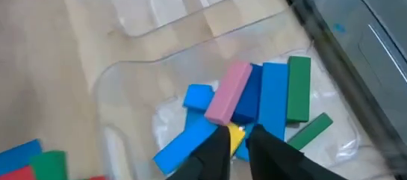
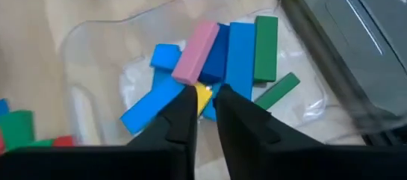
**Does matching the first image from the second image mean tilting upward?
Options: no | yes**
yes

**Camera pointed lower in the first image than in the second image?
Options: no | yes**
no

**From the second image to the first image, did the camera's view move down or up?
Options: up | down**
up

